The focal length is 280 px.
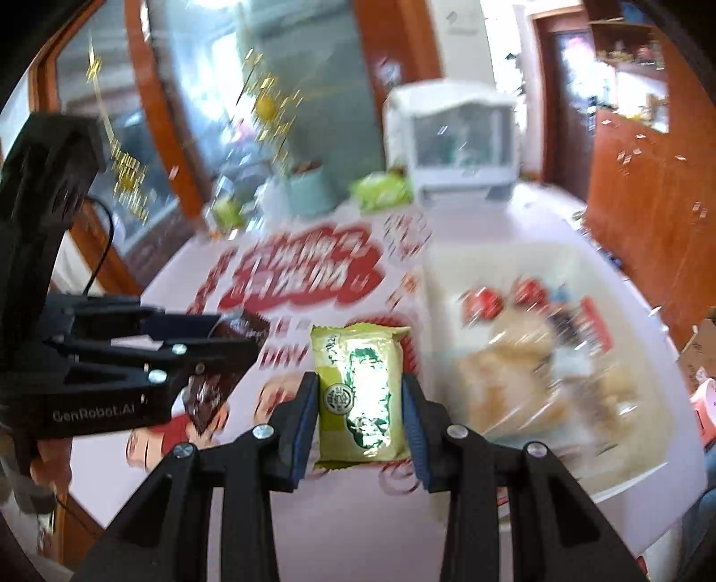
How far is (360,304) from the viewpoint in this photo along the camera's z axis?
0.396 metres

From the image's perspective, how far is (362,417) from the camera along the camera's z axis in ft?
0.345

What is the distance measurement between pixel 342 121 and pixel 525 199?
514mm

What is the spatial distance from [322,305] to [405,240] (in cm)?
20.9

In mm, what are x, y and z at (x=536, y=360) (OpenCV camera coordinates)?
(169, 50, 218)

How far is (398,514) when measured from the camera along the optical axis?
0.624 ft

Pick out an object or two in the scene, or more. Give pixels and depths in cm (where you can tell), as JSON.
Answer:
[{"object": "green snack packet", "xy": [360, 394], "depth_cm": 10.9}, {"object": "brown packet", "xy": [244, 329]}, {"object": "pale tray", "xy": [442, 273], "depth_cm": 34.1}]

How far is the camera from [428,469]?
6.5cm

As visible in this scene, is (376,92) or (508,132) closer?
(508,132)

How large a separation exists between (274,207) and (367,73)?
0.433m

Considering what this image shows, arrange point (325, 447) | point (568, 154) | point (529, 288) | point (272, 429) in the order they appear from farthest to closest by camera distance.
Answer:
point (568, 154) → point (529, 288) → point (325, 447) → point (272, 429)

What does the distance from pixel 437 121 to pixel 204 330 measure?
1.758ft

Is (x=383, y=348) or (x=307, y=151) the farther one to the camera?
(x=307, y=151)

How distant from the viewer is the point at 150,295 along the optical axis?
57.4 centimetres

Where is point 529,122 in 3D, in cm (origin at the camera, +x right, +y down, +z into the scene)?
(185.9, -202.6, 203.6)

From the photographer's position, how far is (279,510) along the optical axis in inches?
8.09

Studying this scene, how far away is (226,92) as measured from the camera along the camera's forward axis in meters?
0.504

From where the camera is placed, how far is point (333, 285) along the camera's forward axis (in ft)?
1.441
